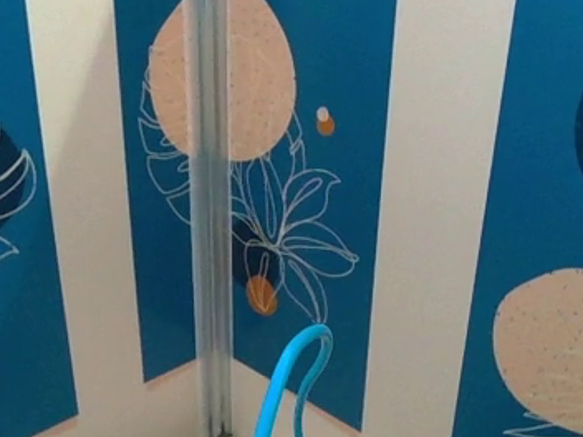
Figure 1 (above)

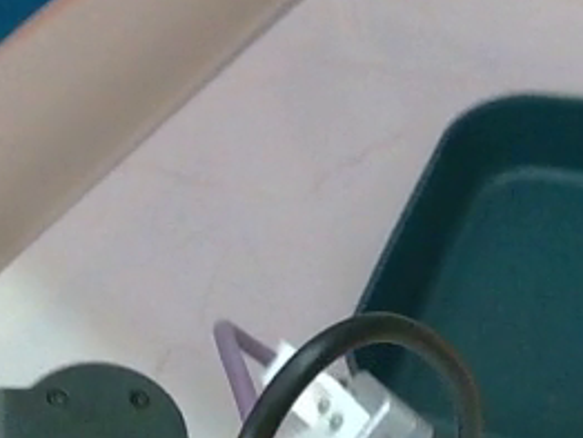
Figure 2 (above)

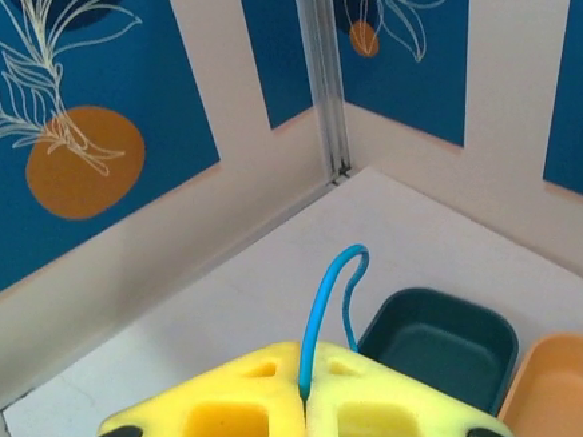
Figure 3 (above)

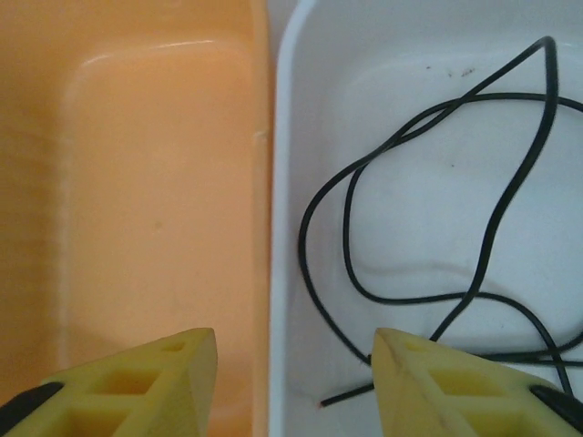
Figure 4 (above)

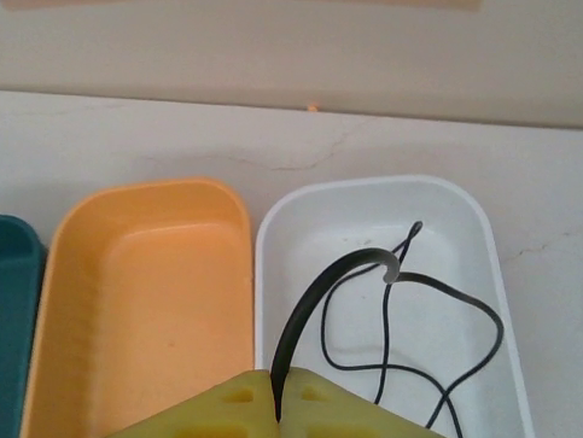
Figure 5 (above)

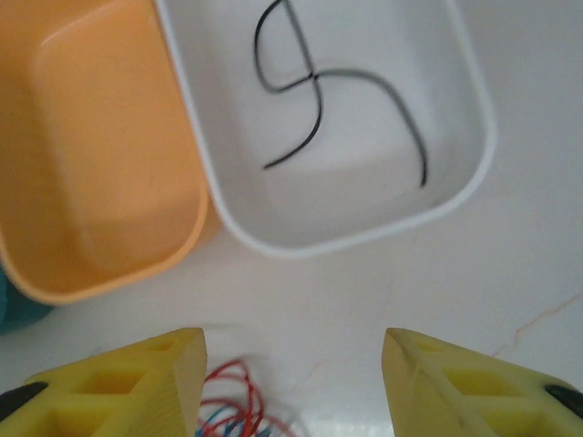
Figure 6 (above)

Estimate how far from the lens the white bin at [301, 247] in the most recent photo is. 209 mm
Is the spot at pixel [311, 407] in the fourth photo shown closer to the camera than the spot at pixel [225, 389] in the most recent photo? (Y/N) Y
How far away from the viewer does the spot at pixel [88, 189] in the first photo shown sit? 787 mm
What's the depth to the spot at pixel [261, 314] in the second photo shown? 620 mm
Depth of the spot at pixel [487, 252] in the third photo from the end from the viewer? 169 mm
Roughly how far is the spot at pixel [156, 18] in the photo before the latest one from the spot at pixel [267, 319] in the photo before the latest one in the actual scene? 272 mm
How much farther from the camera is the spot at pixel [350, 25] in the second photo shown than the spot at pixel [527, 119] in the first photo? 195 mm
